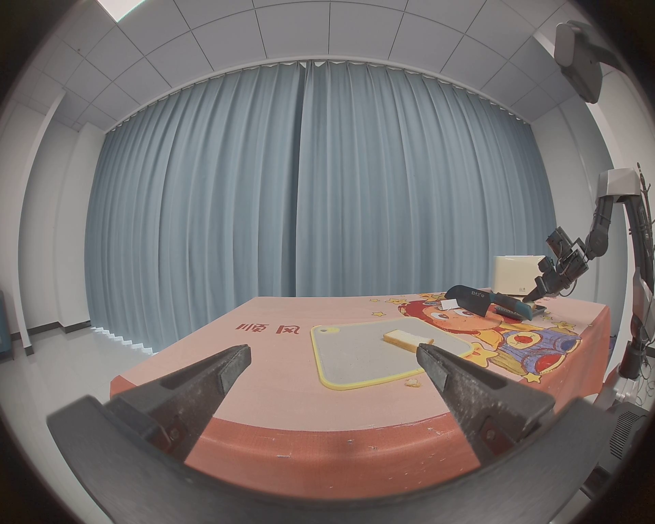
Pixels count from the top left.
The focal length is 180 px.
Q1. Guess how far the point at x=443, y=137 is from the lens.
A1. 120 centimeters

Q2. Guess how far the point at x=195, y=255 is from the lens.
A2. 118 centimeters

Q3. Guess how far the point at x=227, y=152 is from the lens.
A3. 116 centimeters

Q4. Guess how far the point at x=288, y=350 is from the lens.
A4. 28 centimeters

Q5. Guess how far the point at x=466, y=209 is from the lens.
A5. 122 centimeters

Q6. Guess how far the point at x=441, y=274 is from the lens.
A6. 124 centimeters

